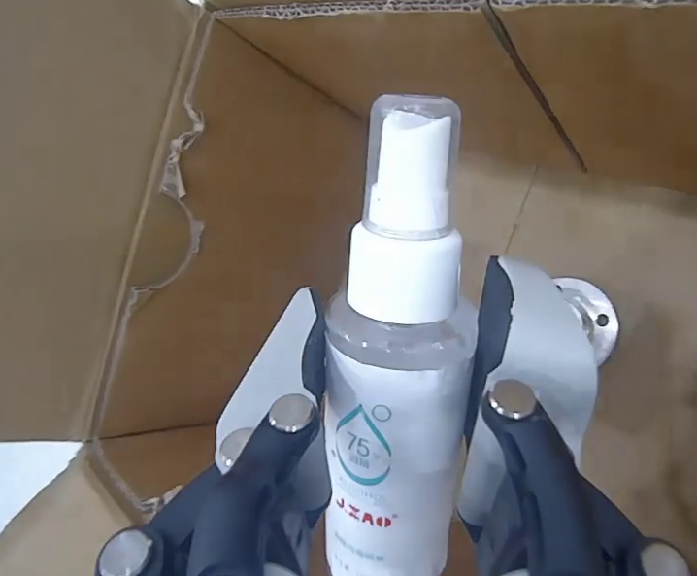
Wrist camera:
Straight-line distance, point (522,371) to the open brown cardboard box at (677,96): 11.1 cm.
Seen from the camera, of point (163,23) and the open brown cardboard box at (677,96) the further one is point (163,23).
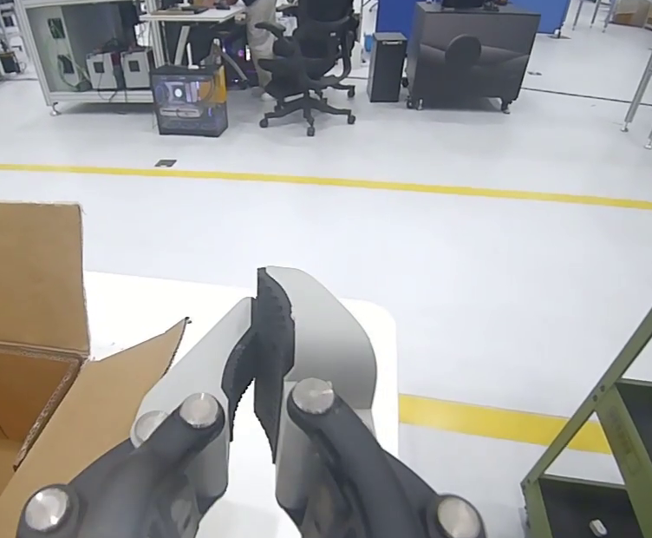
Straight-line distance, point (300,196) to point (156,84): 138.4 cm.
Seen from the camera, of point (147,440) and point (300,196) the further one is point (300,196).
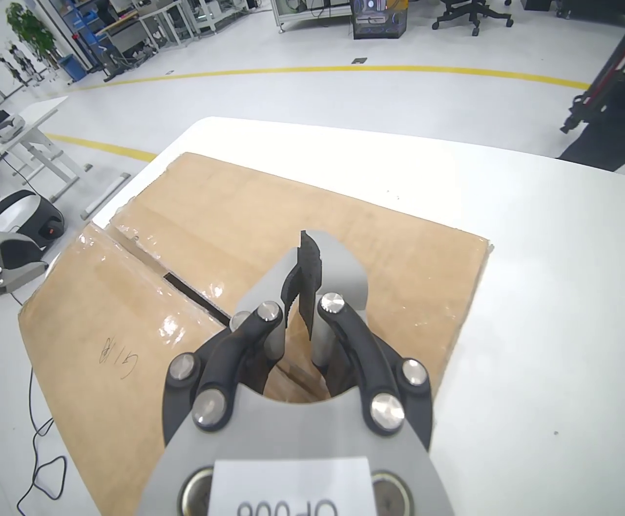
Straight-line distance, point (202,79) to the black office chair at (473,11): 268.4 cm.
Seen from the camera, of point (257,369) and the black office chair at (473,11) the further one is the black office chair at (473,11).
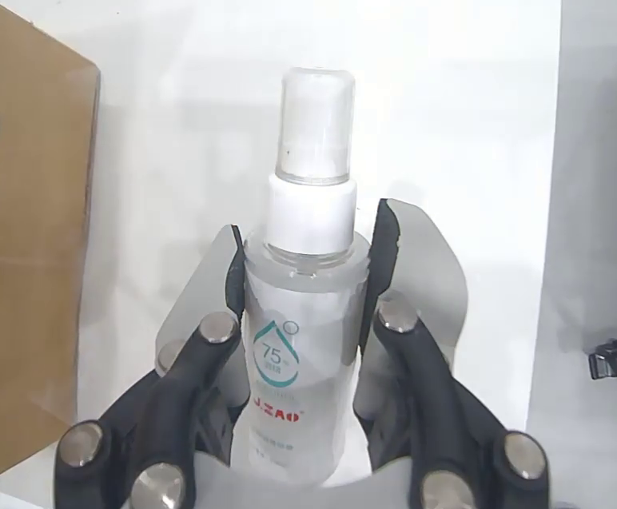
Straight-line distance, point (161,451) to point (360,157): 17.2 cm.
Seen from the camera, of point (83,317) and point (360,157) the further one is point (83,317).
